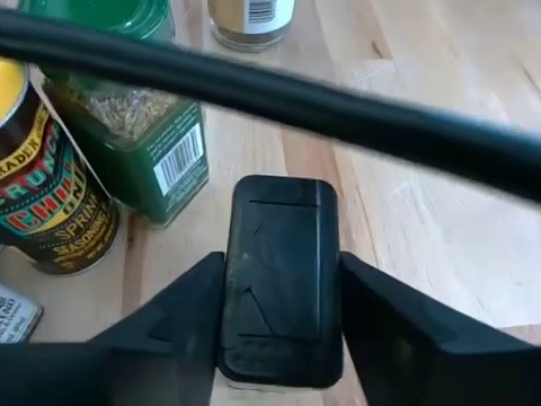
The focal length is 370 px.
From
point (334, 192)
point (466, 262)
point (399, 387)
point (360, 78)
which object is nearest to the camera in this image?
point (399, 387)

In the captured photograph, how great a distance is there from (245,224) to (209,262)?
0.048 feet

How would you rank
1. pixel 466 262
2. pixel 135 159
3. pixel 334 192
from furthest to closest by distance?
pixel 466 262 → pixel 135 159 → pixel 334 192

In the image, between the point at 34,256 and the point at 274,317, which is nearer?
the point at 274,317

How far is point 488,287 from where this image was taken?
0.617 ft

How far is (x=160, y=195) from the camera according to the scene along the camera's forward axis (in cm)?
16.0

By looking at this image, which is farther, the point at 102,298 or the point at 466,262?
the point at 466,262

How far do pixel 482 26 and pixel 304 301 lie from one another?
0.29m

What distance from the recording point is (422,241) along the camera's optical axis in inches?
7.75

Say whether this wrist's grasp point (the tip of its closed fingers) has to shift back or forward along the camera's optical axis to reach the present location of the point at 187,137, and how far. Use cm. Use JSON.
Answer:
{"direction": "forward", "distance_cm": 4.1}

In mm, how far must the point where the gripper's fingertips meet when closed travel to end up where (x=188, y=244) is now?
88

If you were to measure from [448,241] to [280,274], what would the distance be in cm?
13.7

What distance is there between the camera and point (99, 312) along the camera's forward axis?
0.542ft

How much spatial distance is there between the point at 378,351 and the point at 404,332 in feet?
0.04

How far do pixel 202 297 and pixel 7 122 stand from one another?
2.96 inches

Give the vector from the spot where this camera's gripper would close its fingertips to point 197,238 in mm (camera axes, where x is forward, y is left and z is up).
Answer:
(77, 41, 1)

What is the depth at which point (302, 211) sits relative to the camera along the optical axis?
0.10 meters

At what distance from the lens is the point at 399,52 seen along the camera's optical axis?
10.46 inches

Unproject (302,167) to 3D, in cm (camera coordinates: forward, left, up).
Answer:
(21.3, -1.8, 2.0)

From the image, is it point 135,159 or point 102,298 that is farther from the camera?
point 102,298

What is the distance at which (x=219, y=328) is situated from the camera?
8.9 cm

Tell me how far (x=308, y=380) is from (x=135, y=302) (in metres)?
0.11

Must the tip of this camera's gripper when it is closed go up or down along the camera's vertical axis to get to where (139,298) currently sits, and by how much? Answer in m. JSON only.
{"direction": "down", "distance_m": 0.026}

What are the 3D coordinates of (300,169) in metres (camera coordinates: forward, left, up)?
(0.212, -0.017, 0.019)

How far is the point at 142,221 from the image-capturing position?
188mm

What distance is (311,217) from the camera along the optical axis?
0.340ft

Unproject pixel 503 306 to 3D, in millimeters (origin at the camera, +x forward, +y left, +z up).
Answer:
(184, -113, -50)
